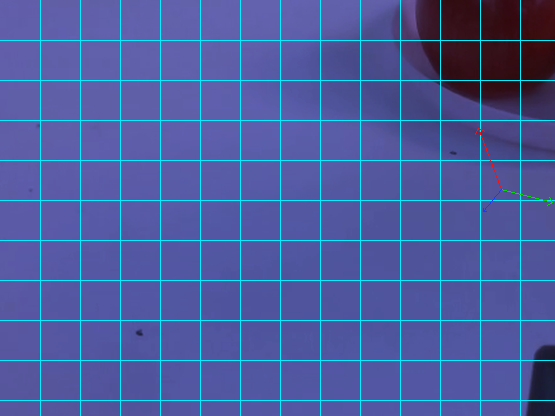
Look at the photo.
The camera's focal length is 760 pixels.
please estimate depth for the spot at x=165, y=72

17.1 inches

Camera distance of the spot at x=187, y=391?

10.3 inches

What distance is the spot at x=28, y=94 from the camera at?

16.7 inches

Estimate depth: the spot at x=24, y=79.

17.2 inches

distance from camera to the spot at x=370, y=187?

13.6 inches

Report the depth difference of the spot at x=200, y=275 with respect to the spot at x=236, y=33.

-6.3 inches

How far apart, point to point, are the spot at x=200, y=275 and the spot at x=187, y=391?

2.2 inches

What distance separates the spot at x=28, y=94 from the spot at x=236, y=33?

5.0 inches

